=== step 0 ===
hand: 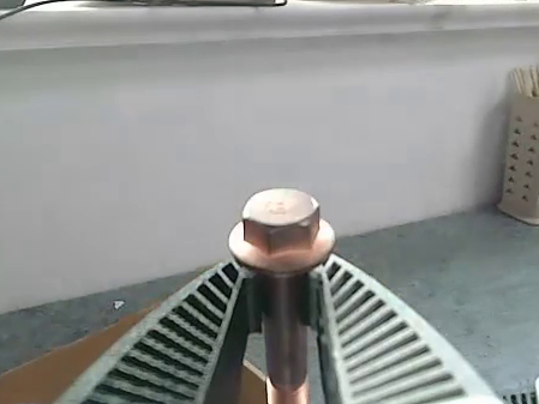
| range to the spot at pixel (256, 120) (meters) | 0.556 |
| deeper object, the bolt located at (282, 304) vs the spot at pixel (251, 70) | spot at pixel (251, 70) |
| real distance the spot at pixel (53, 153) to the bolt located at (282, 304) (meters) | 0.420 |
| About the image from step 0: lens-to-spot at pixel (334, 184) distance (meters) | 0.623 |
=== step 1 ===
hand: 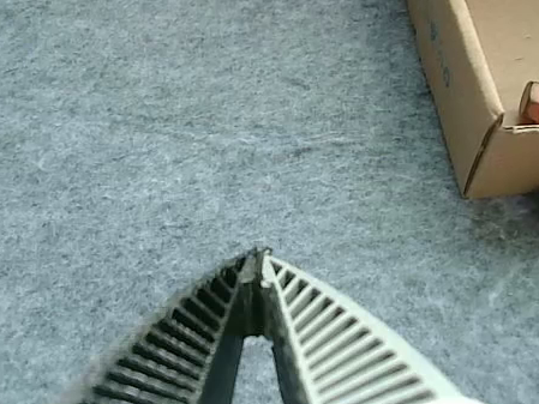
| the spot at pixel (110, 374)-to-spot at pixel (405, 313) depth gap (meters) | 0.091 |
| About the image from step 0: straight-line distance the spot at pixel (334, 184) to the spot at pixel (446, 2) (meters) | 0.240 |
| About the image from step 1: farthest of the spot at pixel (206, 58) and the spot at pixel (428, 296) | spot at pixel (206, 58) |
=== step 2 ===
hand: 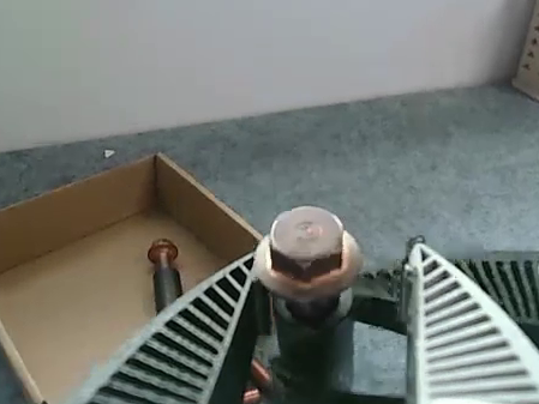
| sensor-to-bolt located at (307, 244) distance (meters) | 0.113 |
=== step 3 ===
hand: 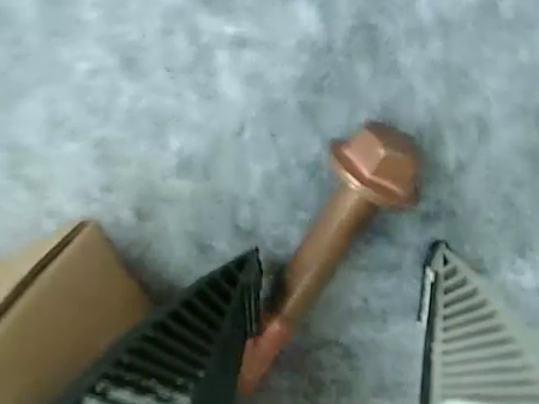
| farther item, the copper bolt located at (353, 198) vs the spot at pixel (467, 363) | copper bolt located at (353, 198) |
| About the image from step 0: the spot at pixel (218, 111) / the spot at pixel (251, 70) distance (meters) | 0.054 |
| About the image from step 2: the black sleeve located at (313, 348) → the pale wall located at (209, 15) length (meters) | 0.434 |
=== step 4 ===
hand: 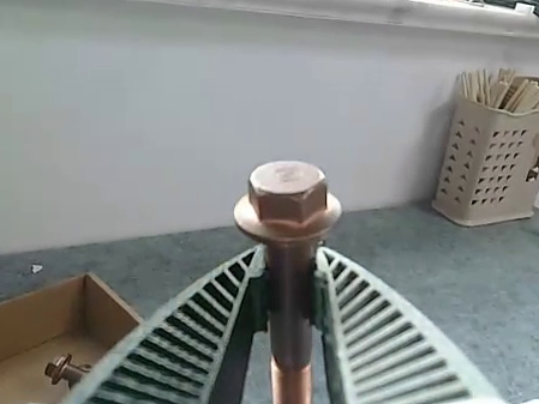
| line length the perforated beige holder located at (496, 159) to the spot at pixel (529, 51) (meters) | 0.177 |
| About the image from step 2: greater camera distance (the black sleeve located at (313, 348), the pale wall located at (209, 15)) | pale wall |
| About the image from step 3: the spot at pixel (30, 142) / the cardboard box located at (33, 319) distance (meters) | 0.041 |
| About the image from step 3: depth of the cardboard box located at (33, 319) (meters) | 0.099 |
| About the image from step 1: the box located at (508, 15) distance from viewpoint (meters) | 0.237 |
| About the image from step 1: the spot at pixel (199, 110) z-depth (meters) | 0.237 |
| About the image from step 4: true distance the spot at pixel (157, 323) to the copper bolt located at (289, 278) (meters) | 0.030 |
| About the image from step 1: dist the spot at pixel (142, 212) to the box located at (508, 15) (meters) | 0.181 |
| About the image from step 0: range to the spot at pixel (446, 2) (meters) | 0.596 |
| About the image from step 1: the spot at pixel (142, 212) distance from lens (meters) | 0.216 |
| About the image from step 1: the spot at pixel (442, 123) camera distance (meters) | 0.212 |
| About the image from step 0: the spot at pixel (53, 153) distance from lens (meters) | 0.489 |
